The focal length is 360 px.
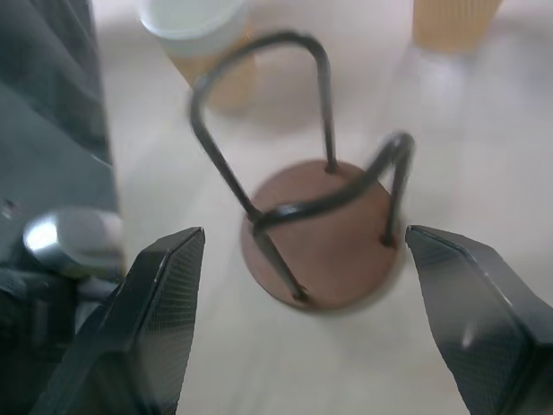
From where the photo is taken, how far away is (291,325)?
0.22m

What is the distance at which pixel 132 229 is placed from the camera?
26.8 centimetres

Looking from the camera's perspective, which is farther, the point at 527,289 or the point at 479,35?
the point at 479,35

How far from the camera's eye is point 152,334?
2.48 inches

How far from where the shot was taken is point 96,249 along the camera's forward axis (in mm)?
414

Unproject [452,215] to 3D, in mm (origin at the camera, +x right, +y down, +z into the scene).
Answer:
(112, 5, 225)

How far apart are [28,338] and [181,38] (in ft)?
0.95

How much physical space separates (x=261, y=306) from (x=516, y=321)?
17.6cm

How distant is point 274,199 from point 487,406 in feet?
0.63

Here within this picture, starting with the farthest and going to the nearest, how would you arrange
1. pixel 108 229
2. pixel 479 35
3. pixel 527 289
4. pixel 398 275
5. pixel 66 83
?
pixel 66 83, pixel 108 229, pixel 479 35, pixel 398 275, pixel 527 289

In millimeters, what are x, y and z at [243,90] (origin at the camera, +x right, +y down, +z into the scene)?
(-27, -94, 283)

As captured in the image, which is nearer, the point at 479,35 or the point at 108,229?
the point at 479,35

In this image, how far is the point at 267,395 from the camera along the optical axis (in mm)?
204

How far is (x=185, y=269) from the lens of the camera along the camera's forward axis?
8.5 centimetres

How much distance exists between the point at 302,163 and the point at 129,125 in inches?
6.51

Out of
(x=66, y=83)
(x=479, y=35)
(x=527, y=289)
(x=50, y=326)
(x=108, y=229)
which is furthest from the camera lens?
(x=66, y=83)

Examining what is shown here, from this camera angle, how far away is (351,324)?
20.9cm

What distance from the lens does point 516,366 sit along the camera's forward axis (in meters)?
0.06

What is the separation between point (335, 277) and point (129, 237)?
0.16m

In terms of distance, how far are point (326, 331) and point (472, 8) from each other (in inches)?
9.34

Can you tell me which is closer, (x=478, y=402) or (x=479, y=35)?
(x=478, y=402)

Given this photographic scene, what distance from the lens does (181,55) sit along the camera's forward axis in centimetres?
23.5

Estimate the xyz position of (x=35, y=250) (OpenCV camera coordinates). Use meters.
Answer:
(-0.265, 0.047, 0.382)
